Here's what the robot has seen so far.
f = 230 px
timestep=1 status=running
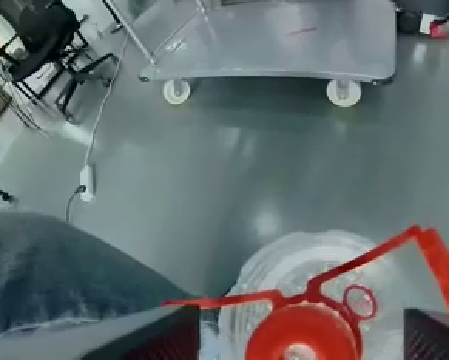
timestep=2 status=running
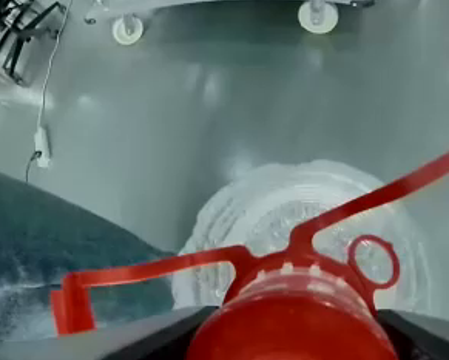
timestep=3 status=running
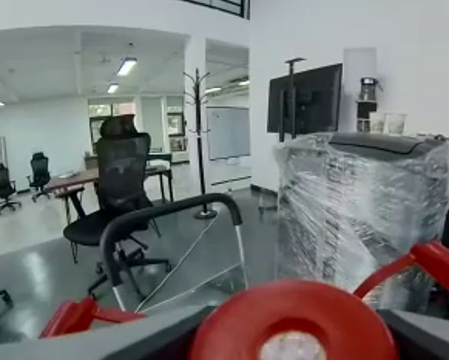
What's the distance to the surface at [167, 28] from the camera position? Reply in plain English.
285.3 cm, roughly.
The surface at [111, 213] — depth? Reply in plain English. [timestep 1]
Roughly 99.6 cm from the viewpoint.
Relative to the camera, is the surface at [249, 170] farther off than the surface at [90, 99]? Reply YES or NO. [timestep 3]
NO
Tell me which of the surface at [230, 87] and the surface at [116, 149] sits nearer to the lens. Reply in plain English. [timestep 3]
The surface at [116, 149] is nearer.
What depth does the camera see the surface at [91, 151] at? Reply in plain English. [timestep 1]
Somewhere near 131.0 cm.
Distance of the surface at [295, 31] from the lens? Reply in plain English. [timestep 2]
It's 70.2 cm away.
